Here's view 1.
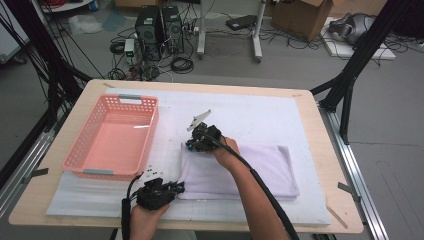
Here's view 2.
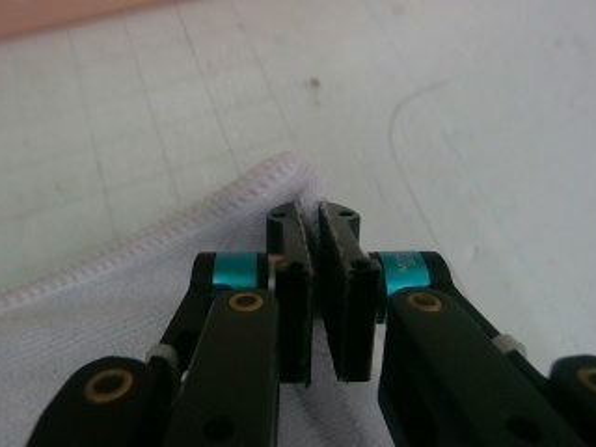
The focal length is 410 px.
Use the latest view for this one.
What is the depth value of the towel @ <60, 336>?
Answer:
3.9 inches
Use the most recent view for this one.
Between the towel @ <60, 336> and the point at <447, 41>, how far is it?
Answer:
7.2 inches
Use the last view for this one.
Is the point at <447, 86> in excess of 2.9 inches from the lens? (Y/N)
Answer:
Y
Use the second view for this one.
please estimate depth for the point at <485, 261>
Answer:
5.6 inches
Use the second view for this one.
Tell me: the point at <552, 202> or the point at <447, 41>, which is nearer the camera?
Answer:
the point at <552, 202>
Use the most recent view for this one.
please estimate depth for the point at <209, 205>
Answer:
5.0 inches
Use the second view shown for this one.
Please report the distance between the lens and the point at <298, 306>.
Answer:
3.2 inches
